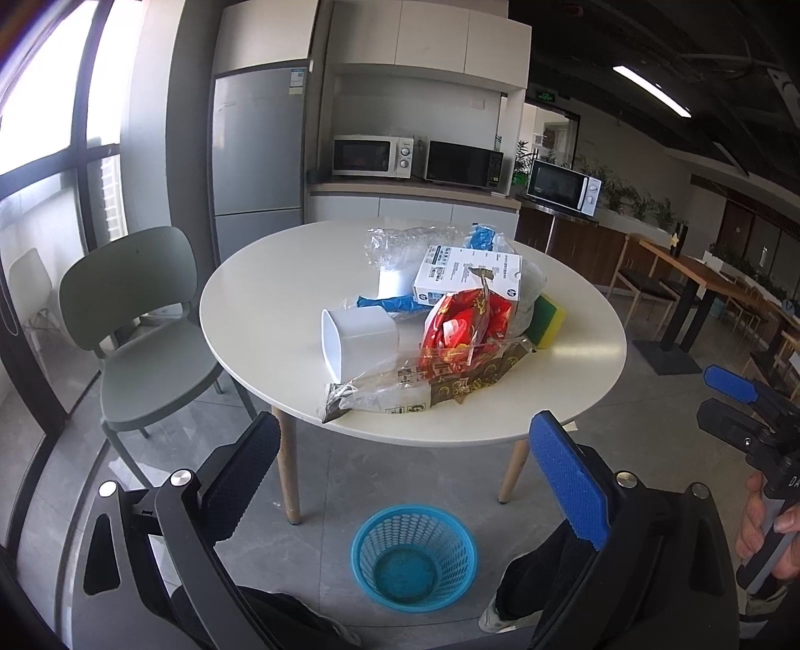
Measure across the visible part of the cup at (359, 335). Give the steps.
Physical size ≈ 5.7 cm
Endpoints: (357, 307), (363, 373)
Size in pixels = √((363 - 357)² + (373 - 307)²) = 66 px
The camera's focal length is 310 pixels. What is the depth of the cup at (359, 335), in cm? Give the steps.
Depth = focal length × physical size / size in pixels = 310 × 5.7 / 66 = 26.8 cm
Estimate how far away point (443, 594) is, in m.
0.478
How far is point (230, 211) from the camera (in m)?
1.269
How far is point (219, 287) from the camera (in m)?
0.398
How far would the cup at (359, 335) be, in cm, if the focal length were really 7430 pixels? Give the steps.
Depth = focal length × physical size / size in pixels = 7430 × 5.7 / 66 = 641.7 cm
